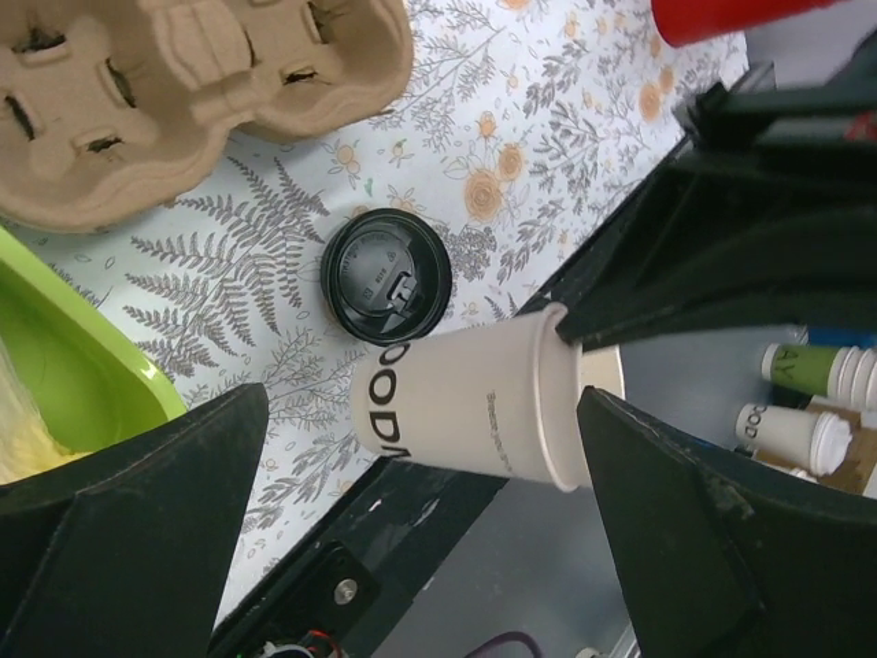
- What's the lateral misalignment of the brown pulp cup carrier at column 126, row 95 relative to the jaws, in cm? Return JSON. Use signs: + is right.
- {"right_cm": -14.3}
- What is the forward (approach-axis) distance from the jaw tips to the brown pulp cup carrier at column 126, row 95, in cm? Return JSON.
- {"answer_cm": 16.6}
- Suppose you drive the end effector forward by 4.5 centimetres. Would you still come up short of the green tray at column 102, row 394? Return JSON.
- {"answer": true}
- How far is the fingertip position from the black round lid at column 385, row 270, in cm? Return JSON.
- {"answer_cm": 23.3}
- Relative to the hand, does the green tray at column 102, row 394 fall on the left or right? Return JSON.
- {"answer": "left"}
